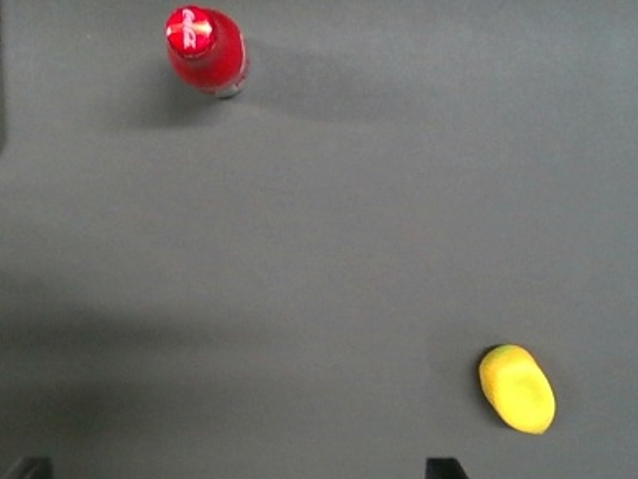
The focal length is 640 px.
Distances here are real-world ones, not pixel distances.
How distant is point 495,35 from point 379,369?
31.0 cm

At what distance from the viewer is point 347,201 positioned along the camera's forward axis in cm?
56.3

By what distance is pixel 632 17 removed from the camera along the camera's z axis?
558mm

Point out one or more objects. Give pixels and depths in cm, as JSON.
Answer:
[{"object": "lemon", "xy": [518, 390], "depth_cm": 55.6}, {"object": "red bottle", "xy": [204, 46], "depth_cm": 36.2}]

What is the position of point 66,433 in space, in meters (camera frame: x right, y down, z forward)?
(-0.238, 0.183, 0.576)

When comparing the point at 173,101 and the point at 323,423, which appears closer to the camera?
the point at 173,101

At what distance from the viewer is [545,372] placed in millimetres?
599

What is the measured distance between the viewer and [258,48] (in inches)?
21.20

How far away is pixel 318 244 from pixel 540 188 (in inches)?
7.93

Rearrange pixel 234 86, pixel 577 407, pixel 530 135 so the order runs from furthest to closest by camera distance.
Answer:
pixel 577 407
pixel 530 135
pixel 234 86

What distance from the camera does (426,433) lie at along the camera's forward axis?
60.0 cm

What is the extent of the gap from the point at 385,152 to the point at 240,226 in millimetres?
142

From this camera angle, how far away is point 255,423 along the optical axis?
587 mm

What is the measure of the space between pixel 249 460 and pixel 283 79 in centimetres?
35.0

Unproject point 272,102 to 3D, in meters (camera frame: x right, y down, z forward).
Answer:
(-0.041, -0.117, 0.546)

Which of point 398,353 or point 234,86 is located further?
point 398,353

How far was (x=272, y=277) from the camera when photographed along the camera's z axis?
1.863ft

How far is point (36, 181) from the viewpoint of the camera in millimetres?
542
